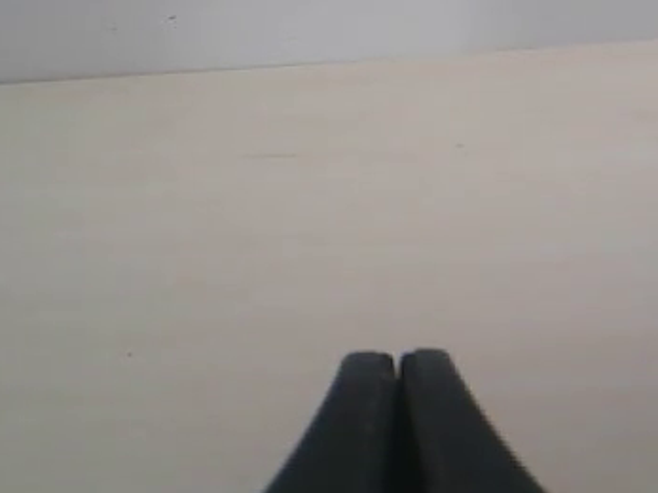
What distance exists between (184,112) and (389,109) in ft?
0.47

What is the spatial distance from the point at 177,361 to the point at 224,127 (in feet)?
0.75

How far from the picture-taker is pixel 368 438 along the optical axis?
0.10 metres

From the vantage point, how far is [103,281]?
0.49 metres

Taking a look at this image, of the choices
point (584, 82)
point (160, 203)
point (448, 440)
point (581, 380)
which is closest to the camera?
point (448, 440)

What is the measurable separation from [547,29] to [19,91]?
15.55 inches

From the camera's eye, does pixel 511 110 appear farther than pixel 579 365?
Yes

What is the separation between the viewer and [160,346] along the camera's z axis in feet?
1.47

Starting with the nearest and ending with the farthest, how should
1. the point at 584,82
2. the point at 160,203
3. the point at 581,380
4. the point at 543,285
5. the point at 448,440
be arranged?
the point at 448,440 → the point at 581,380 → the point at 543,285 → the point at 160,203 → the point at 584,82

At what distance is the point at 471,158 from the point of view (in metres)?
0.57

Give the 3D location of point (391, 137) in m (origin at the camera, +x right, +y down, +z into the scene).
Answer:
(0.040, -0.071, 0.601)

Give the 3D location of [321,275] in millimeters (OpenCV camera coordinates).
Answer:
(-4, 15, 483)

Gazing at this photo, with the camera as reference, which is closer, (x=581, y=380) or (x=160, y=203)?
(x=581, y=380)

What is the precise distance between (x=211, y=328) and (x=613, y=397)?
0.19m

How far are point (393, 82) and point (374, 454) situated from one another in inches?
23.35

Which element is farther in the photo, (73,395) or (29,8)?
(29,8)

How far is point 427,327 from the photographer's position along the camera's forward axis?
1.459 feet

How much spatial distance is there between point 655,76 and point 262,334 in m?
0.37

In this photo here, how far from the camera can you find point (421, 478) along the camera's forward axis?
90 millimetres

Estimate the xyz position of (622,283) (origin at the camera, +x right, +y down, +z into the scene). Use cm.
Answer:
(14.6, 1.8, 46.2)

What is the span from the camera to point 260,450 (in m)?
0.39

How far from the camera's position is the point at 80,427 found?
1.343ft

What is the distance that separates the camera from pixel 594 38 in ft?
2.29
